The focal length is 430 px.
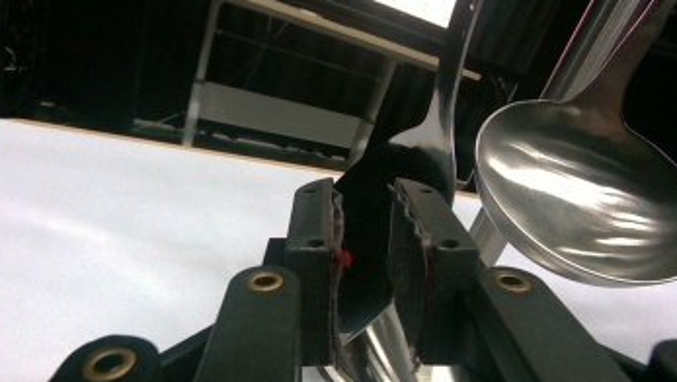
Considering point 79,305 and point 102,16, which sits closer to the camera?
point 79,305

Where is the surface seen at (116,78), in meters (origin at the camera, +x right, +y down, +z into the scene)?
(-0.804, -0.405, 1.508)

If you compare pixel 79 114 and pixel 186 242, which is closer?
pixel 186 242

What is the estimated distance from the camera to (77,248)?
21.8 cm

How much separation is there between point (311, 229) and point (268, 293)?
20 mm

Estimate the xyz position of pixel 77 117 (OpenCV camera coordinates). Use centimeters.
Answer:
(-105.6, -29.6, 167.5)

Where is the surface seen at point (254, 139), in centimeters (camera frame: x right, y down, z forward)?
(-38.9, -23.8, 195.6)

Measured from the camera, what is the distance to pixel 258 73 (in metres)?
1.793

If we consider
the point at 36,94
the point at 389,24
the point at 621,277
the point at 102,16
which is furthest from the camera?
the point at 36,94

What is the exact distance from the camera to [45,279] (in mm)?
192

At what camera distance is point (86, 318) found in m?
0.181

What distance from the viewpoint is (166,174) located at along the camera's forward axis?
325 millimetres

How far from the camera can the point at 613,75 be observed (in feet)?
0.596

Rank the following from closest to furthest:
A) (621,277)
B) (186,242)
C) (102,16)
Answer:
(621,277) → (186,242) → (102,16)

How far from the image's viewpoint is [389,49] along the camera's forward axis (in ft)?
4.508

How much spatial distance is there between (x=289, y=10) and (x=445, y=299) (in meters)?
1.162

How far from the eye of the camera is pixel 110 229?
0.242 metres

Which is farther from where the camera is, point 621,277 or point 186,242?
point 186,242

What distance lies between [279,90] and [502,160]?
1.742 meters

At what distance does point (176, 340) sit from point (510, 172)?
0.171m

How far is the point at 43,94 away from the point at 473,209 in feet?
6.179

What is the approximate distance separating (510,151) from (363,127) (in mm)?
1631

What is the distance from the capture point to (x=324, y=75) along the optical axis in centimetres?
187.7
